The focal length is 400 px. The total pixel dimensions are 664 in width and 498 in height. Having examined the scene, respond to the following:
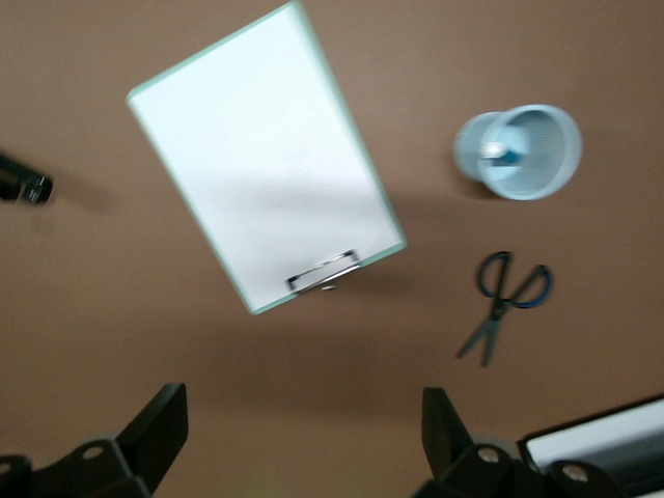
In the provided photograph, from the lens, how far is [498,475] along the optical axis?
9.7cm

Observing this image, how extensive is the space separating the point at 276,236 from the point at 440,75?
27.0 centimetres

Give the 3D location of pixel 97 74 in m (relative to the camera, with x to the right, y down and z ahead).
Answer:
(-0.275, -0.205, 0.461)

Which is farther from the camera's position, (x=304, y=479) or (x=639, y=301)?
(x=304, y=479)

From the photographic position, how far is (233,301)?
0.533 metres

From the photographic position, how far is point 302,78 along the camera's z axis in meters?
0.457

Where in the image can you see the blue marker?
(499,151)

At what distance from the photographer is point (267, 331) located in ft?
1.785

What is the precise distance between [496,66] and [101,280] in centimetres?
55.7

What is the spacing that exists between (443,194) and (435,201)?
1.3 cm

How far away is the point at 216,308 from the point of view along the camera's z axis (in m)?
0.537

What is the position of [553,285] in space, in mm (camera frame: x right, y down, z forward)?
(285, 46, 519)

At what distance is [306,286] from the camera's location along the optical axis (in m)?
0.521

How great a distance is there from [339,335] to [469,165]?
273 mm

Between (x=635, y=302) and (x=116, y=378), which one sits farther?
(x=116, y=378)

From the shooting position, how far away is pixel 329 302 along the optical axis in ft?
1.744

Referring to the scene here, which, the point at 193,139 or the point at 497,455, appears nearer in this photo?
the point at 497,455

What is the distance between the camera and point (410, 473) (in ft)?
1.978
